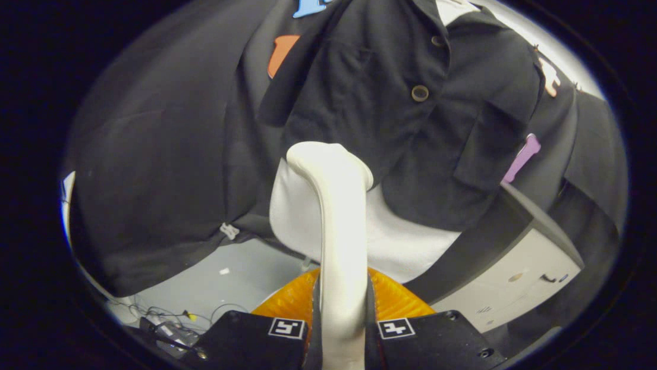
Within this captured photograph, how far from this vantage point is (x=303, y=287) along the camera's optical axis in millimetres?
103

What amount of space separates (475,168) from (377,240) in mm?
207

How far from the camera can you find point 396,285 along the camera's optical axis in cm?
9.8

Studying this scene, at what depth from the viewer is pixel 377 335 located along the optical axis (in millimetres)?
51

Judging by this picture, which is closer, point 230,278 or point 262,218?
point 230,278

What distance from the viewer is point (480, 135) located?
0.21 metres

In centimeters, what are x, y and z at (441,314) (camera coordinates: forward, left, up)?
(5.3, -4.8, -6.5)

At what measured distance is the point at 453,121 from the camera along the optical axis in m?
0.21

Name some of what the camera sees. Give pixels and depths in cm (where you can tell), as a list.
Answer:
- garment steamer [339,232]: 12.0 cm
- black cloth wall [158,155]
- black shirt [389,95]: 22.4 cm

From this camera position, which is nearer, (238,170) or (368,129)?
(368,129)

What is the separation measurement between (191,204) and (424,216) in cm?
105.1

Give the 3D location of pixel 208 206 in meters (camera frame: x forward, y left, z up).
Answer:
(0.957, 0.710, -0.130)

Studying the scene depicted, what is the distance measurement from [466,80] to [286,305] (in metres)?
0.35

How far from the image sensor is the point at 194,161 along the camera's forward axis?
72.3 cm

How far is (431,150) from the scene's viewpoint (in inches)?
9.32

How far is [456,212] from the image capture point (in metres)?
0.25

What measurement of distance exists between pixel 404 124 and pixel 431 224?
7.17 inches

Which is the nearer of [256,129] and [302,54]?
[302,54]
